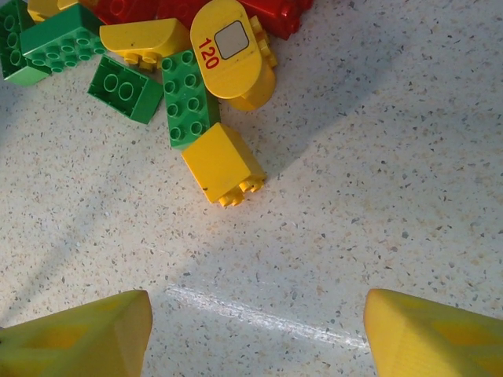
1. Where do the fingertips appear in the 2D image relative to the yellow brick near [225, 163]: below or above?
below
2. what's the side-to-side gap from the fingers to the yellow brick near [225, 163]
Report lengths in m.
left: 0.018
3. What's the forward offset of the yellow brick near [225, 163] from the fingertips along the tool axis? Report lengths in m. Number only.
0.102
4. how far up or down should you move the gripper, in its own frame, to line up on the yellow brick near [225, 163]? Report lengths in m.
up: 0.007
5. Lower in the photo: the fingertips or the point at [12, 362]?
the point at [12, 362]
